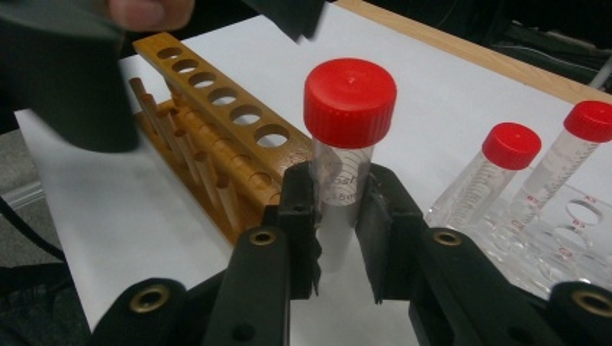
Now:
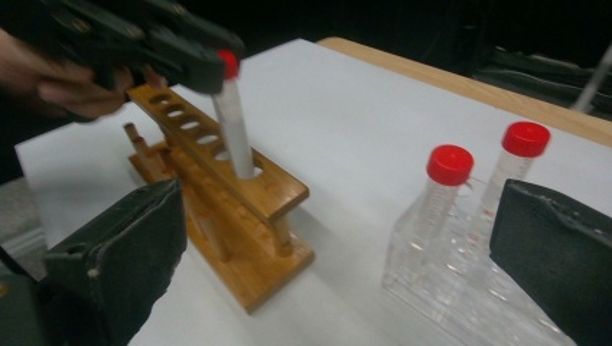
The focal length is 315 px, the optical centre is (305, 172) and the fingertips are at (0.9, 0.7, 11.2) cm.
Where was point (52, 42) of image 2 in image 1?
out of view
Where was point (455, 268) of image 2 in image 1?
[493, 255]
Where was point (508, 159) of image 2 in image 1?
[570, 142]
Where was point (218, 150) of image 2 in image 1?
[237, 113]
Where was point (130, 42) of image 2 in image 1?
out of view
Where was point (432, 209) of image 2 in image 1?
[475, 192]
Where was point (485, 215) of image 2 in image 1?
[528, 201]
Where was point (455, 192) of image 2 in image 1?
[510, 176]
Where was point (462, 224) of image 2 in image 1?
[497, 209]
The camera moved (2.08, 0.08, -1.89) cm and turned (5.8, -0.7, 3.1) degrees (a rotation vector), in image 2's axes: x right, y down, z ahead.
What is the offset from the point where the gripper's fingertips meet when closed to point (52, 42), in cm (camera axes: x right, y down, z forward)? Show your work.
In image 1: out of view, so can't triangulate
Depth ≈ 15.2 cm
Right of the camera ≈ -12.3 cm
Down from the camera ≈ -6.4 cm
Offset = (right, down, depth) − fingertips = (-12.3, -6.4, 15.2) − (0.9, 0.7, 11.2) = (-13.2, -7.1, 4.0) cm
Between the fingers? no
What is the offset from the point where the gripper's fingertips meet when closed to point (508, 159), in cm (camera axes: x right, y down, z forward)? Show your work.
In image 1: (570, 142)
Lens distortion: small
Corrected for the turn = (570, 142) rotated by (-5.8, 0.7, -3.1) degrees = (574, 159)
Parallax in x = 574 − 508 = 66 px
Pixels from centre = 574 − 305 = 269 px
Depth = (focal length × move right − pixels from centre × move ahead) ÷ parallax = (315 × 2.08 − 269 × (-1.89)) ÷ 66 = (655.2 − (-508.41)) ÷ 66 = 1163.61 ÷ 66 = 17.6 cm
Right of the camera ≈ 11.5 cm
Down from the camera ≈ -0.8 cm
Offset = (right, down, depth) − fingertips = (11.5, -0.8, 17.6) − (0.9, 0.7, 11.2) = (10.6, -1.5, 6.4) cm
Between the fingers? no
